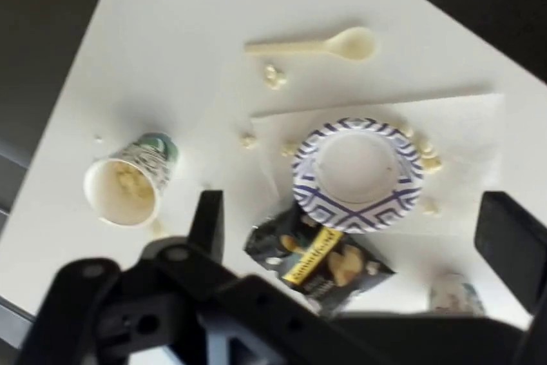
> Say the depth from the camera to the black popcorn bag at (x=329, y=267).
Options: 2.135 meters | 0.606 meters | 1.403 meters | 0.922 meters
0.606 meters
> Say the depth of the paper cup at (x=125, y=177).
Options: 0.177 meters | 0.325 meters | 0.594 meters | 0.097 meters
0.594 meters
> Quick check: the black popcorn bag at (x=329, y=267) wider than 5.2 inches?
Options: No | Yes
No
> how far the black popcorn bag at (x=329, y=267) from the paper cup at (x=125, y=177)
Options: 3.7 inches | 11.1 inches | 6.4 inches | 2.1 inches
11.1 inches
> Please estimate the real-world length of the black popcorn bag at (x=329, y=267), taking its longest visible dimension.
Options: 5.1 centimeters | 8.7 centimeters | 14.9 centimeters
14.9 centimeters
